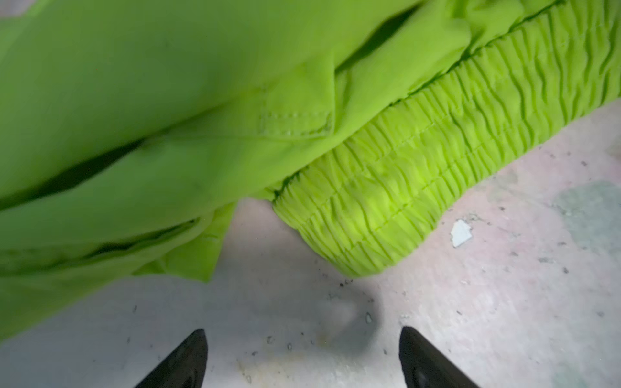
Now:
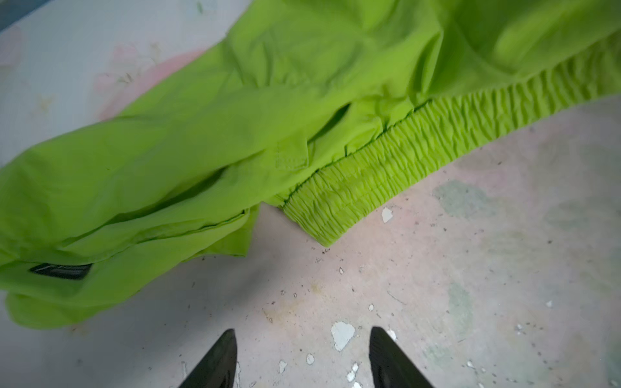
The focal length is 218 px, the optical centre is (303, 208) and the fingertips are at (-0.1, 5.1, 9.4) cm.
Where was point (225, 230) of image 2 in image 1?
[153, 253]
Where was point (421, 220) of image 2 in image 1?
[524, 250]
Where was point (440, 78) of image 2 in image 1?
out of view
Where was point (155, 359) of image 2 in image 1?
out of view
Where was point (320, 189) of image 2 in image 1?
[346, 176]
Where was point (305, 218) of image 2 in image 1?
[313, 229]
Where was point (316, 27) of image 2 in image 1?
out of view
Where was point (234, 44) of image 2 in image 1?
out of view
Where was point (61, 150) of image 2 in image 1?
out of view
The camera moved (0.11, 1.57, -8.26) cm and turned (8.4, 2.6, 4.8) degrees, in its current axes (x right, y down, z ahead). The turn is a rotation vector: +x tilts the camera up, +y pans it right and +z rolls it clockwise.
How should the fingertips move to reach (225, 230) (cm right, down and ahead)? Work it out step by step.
In image 1: (153, 253)
Lens distortion: small
With the camera's turn undone = (153, 253) rotated by (-8.4, -2.6, -4.8) degrees = (136, 304)
Parallax in x = 136 - 225 = -89 px
Pixels from centre = 136 - 303 = -167 px
Depth = (focal length * move right - pixels from centre * move ahead) / parallax = (218 * 0.11 - (-167) * (-8.26)) / (-89) = (23.98 - 1379.42) / (-89) = -1355.44 / (-89) = 15.2 cm
Right of the camera ≈ -5.4 cm
Down from the camera ≈ 1.4 cm
From the fingertips = (right, down, depth) - fingertips = (-5.4, 1.4, 15.2) - (-0.1, 5.1, 9.4) = (-5.3, -3.7, 5.8) cm
Is that point where the fingertips would close? no
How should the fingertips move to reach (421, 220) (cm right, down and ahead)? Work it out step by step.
In image 1: (524, 250)
Lens distortion: small
With the camera's turn undone = (524, 250) rotated by (-8.4, -2.6, -4.8) degrees = (515, 263)
Parallax in x = 515 - 421 = 94 px
Pixels from centre = 515 - 303 = 212 px
Depth = (focal length * move right - pixels from centre * move ahead) / parallax = (218 * 0.11 - 212 * (-8.26)) / 94 = (23.98 - (-1751.12)) / 94 = 1775.1 / 94 = 18.9 cm
Right of the camera = (x - centre x) * depth / focal length = (421 - 303) * 18.9 / 218 = 10.2 cm
Down from the camera = (y - centre y) * depth / focal length = (220 - 208) * 18.9 / 218 = 1.0 cm
From the fingertips = (right, down, depth) - fingertips = (10.2, 1.0, 18.9) - (-0.1, 5.1, 9.4) = (10.3, -4.1, 9.5) cm
Is that point where the fingertips would close? no
